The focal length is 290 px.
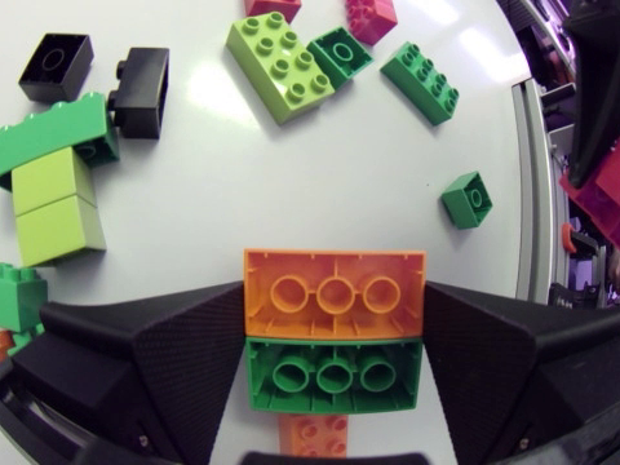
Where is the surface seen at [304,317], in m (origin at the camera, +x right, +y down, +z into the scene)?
(-0.003, 0.032, 0.109)

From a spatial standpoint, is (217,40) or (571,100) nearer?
(217,40)

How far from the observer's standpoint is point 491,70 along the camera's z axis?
27.7 centimetres

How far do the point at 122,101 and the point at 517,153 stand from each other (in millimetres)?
369

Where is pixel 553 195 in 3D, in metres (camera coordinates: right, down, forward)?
(0.259, -0.034, 0.233)

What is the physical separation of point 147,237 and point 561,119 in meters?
0.411

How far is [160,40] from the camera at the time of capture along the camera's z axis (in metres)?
0.123

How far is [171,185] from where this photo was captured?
12.5 cm

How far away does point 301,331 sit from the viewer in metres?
0.106

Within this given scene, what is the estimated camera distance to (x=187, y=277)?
12.5 centimetres

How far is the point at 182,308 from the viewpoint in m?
0.067

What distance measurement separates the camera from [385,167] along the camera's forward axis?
17.8 cm

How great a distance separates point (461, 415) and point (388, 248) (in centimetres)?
11.6

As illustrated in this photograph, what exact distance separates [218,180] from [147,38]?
97 millimetres

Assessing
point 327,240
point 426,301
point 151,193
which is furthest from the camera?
point 327,240

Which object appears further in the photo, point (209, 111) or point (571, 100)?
point (571, 100)

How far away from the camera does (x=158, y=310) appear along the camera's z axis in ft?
0.205

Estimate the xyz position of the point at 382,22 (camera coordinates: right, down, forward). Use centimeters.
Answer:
(4.8, -14.4, 16.1)

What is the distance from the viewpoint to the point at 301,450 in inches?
4.61

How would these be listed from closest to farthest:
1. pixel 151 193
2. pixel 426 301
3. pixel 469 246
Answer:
pixel 426 301
pixel 151 193
pixel 469 246

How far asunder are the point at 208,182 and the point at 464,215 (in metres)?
0.165

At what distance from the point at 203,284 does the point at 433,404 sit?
0.182 metres
